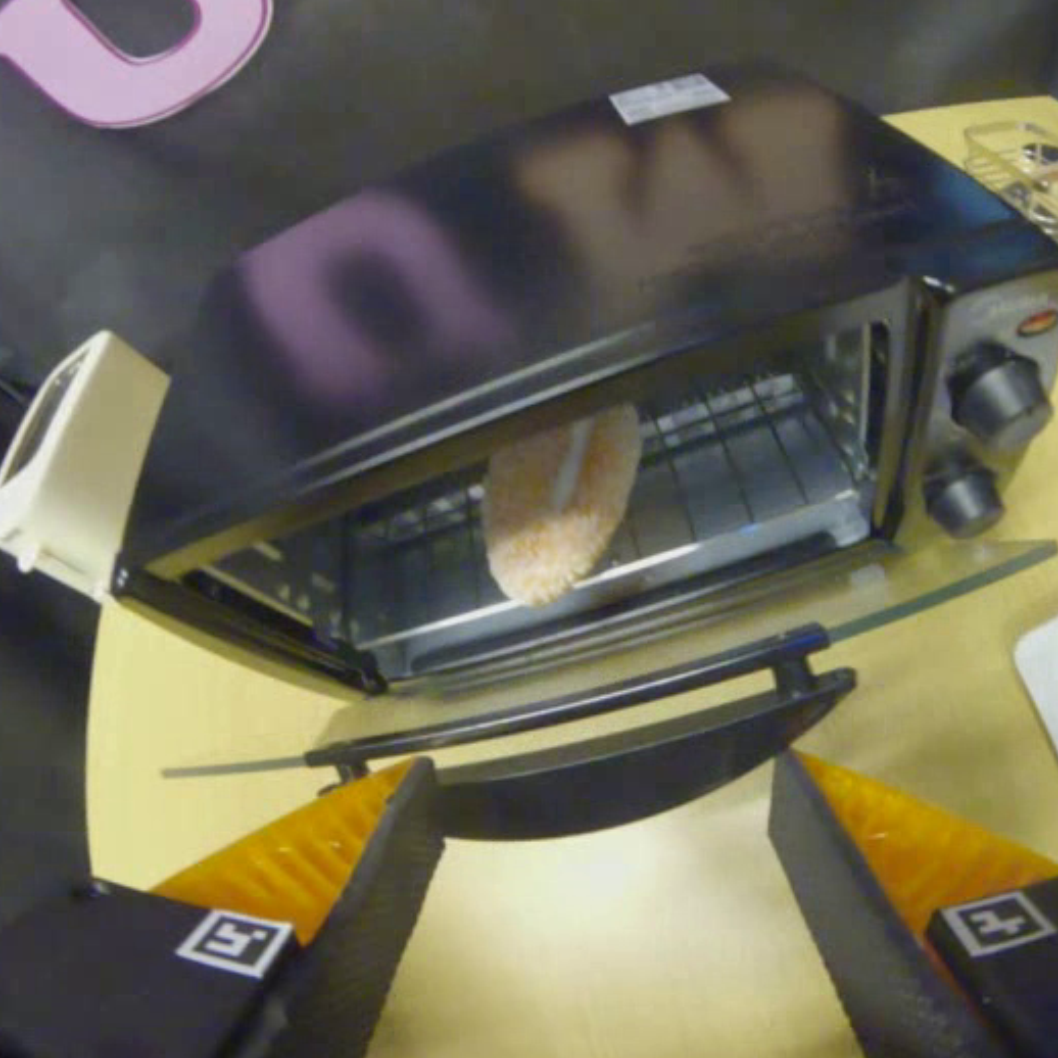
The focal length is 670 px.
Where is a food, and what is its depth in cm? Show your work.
Position in the image: (558, 485)
Edges: (485, 539), (631, 486)
Apparent size = sqrt((631 - 485)**2 + (539 - 486)**2) = 155 px
Physical size ~ 6.0 cm
Distance = focal length * physical size / apparent size = 670 * 6.0 / 155 = 25.9 cm
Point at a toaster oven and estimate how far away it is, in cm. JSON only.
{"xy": [703, 256], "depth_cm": 17.7}
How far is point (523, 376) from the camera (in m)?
0.17
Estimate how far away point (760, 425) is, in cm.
33.2
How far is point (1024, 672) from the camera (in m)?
0.26
